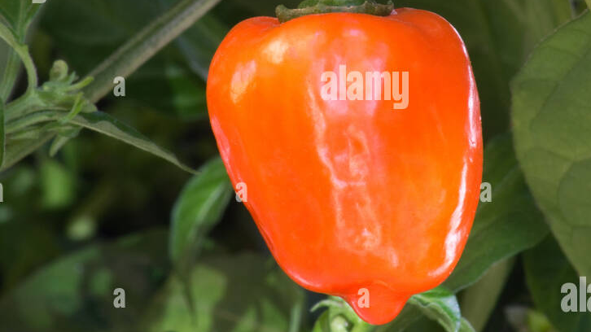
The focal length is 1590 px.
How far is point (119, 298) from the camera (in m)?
0.374
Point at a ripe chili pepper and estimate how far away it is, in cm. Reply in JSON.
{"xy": [352, 148], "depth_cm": 22.8}
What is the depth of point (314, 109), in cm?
22.7
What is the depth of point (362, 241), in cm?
23.1
